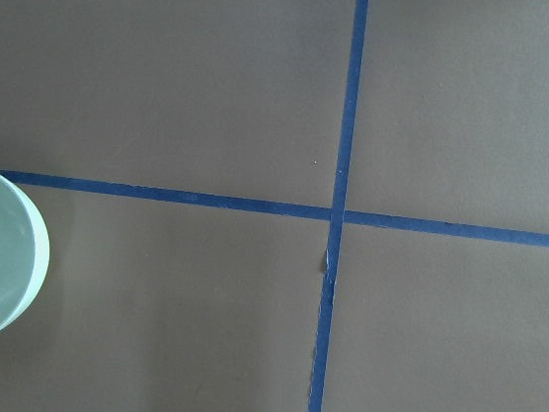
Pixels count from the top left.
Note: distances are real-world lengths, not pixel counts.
How much is the distance from the spot at (352,353) to the spot at (98,199)? A rough figure will do.
The segment joining the spot at (352,353) and the spot at (98,199) has a length of 24 centimeters.
Please tell me the depth of the spot at (520,198) as seen from the camera. A rough figure will do.
From where the picture was taken, the spot at (520,198) is about 36 centimeters away.
Camera distance of the spot at (135,116)? A rough figure will do.
The estimated depth of the spot at (135,116) from the camera is 39 centimeters.
How far apart, point to point, are the spot at (198,78) and the spot at (135,116)? A rough figure will do.
The Euclidean distance from the spot at (198,78) to the spot at (135,116) measures 6 centimeters.
